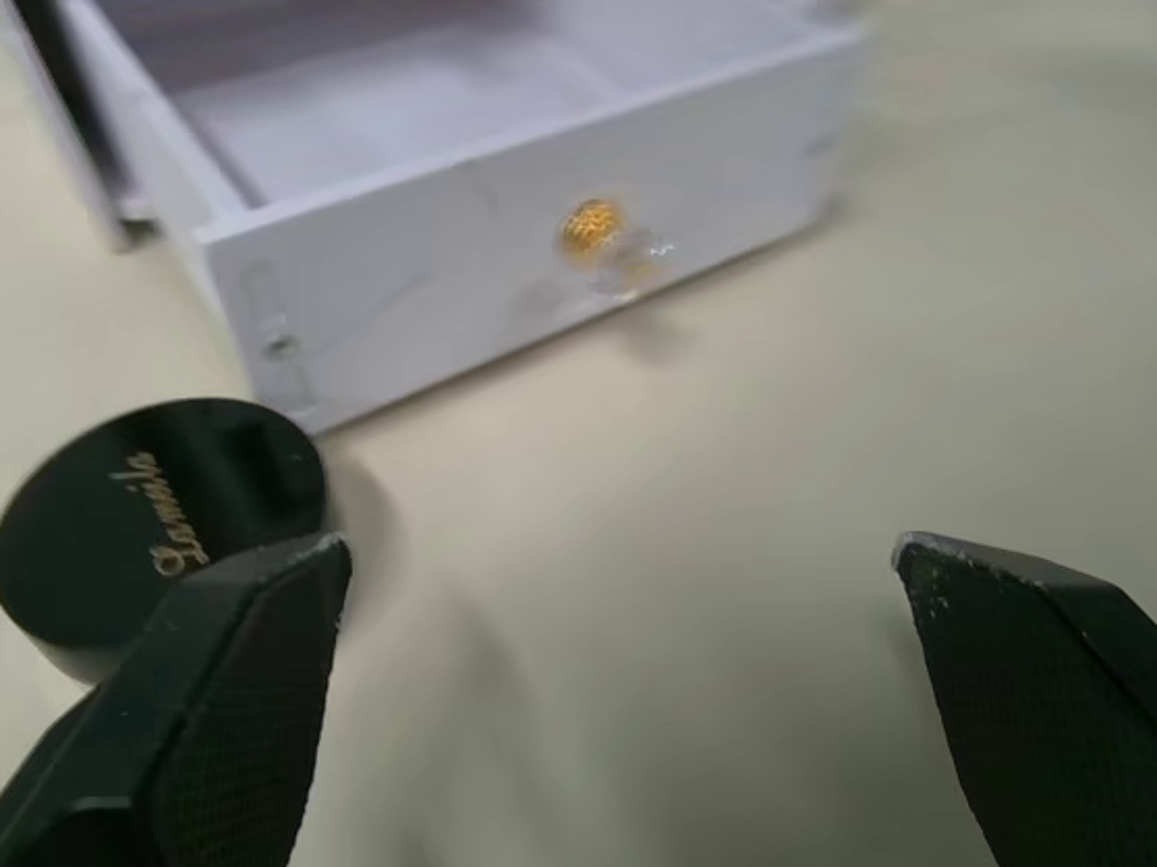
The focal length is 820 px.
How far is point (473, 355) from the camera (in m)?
0.19
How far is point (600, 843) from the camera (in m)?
0.12
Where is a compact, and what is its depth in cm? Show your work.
Location: (154, 532)
Edge pixels: (1, 601), (295, 427)
Size in pixels = √((295 - 1)² + (601 - 427)²) = 342 px
Physical size ≈ 5.5 cm
Distance from the camera = focal length · physical size / size in pixels = 820 · 5.5 / 342 = 13.2 cm
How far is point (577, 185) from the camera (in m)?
0.17
